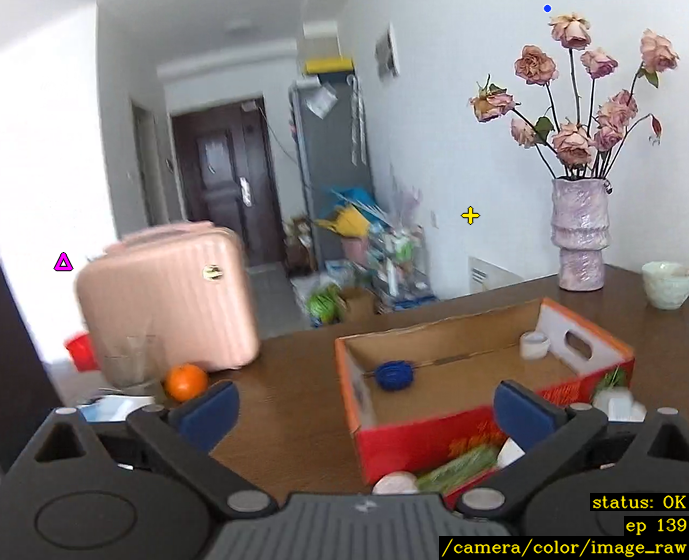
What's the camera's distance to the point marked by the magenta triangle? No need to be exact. It's 2.4 m away.
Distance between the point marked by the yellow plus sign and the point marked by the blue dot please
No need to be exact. They're about 1.0 m apart.
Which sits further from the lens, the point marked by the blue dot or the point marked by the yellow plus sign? the point marked by the yellow plus sign
